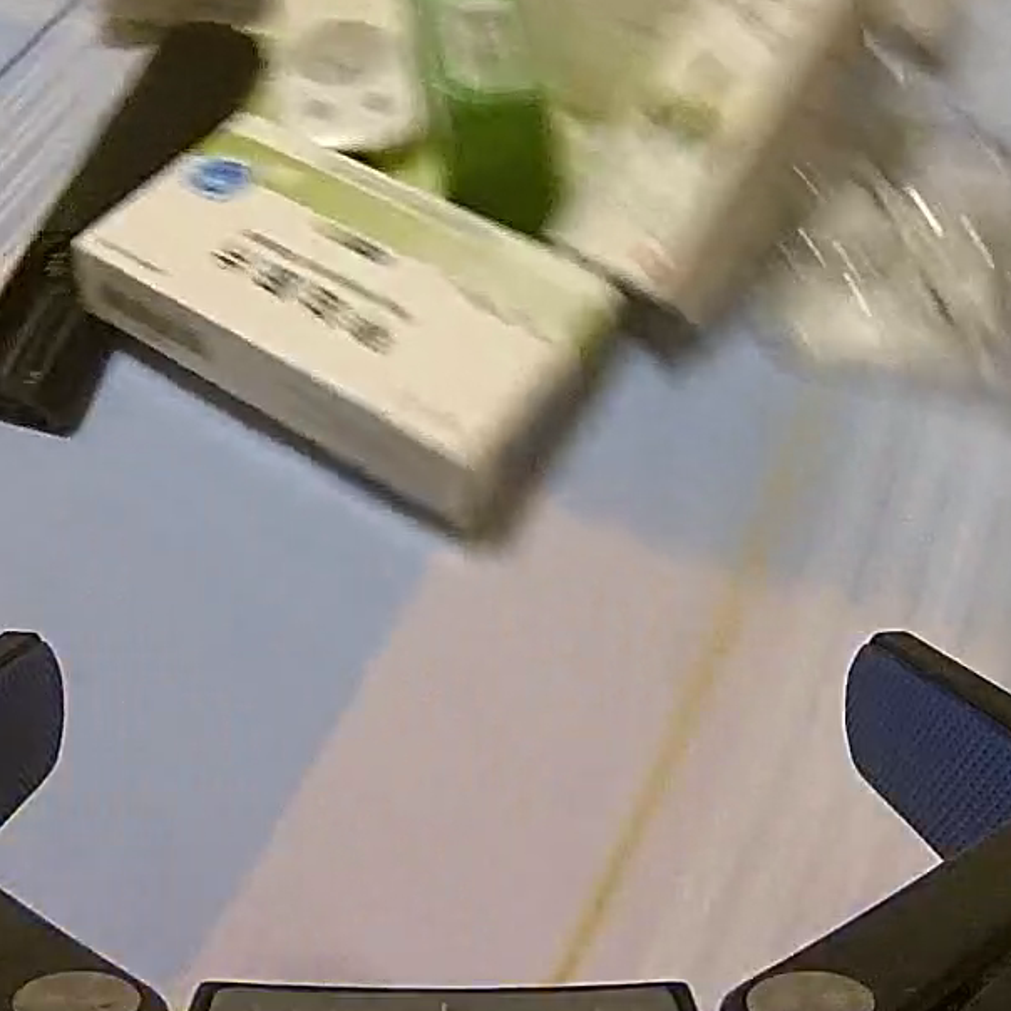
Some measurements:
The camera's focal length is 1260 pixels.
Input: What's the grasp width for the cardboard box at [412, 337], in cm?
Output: 7.1
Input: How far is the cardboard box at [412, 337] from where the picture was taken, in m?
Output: 0.292
